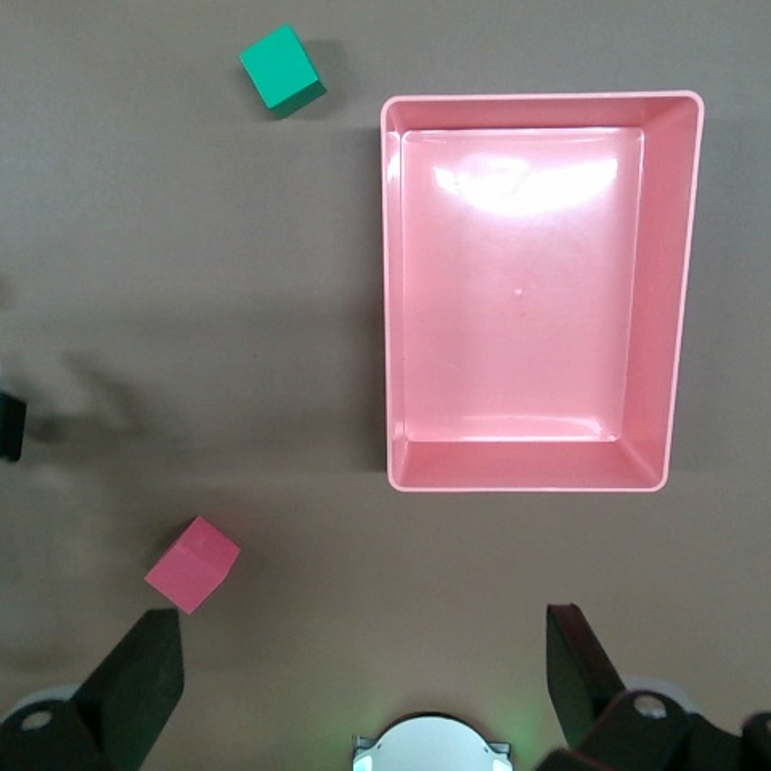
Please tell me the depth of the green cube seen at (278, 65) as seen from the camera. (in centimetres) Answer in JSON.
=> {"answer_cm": 50.7}
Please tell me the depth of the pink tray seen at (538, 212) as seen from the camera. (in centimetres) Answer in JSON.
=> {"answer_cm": 57.5}
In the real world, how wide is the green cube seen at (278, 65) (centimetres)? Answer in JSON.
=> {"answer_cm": 4.9}
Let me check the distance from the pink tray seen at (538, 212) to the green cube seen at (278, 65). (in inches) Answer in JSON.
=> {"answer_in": 10.2}
